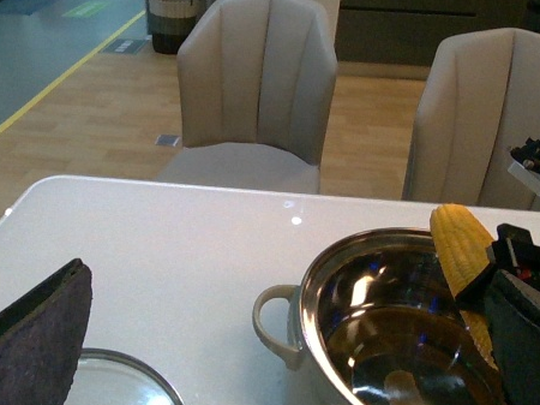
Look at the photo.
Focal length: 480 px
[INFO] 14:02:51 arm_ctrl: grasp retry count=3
Need to know if the spot at <535, 160> is further from the camera than the spot at <427, 377>. Write 1 for yes and 0 for no.
Answer:
0
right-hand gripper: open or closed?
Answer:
closed on an object
Is the spot at <154, 248> further back in the scene than the spot at <239, 101>? Write 1 for yes and 0 for no.
Answer:
0
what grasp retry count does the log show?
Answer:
3
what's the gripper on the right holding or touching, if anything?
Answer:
an ear of corn
Can you tell how far the spot at <29, 381> is from the camera? Tell me briefly.
Answer:
7.6 centimetres or so.
Check whether the distance from the camera to the corn at <460, 245> exceeds 20 centimetres. Write 1 for yes and 0 for no.
Answer:
1
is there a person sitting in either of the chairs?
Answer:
no, both look empty
